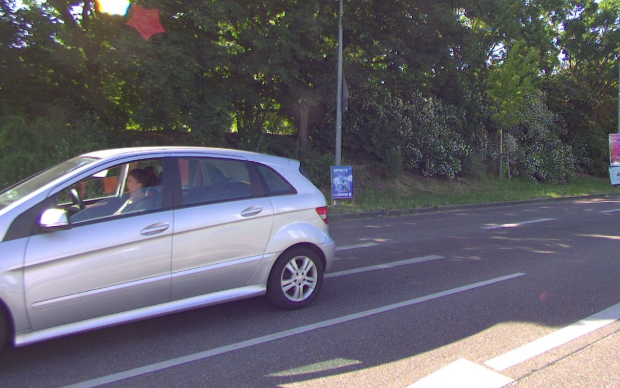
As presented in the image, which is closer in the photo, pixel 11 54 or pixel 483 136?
pixel 11 54

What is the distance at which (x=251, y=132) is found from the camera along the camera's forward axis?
17.3m

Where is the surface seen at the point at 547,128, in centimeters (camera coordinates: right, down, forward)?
(1310, -342, 2566)

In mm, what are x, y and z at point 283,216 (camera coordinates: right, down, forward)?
(-253, 212, 4897)

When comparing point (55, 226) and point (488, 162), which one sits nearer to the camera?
point (55, 226)

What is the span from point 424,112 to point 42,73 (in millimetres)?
14484

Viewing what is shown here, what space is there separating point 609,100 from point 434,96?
13940mm

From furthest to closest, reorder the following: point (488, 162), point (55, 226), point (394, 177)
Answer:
point (488, 162), point (394, 177), point (55, 226)

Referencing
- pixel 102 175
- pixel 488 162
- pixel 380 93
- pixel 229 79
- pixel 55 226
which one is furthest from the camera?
pixel 488 162

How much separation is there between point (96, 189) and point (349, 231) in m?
6.68

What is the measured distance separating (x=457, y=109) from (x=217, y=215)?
19.7 m

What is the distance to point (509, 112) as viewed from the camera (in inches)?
845

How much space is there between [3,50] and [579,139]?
2848 centimetres

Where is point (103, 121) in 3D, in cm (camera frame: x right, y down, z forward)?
(-712, -243, 1727)

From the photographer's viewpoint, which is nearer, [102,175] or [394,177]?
[102,175]

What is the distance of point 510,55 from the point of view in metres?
21.4

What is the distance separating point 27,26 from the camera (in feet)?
38.1

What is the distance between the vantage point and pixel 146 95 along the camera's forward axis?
46.3 feet

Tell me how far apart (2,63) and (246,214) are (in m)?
14.2

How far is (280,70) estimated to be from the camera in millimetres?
13301

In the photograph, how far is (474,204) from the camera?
15.4m

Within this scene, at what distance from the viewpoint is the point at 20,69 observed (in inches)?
605

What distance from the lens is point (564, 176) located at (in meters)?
23.5
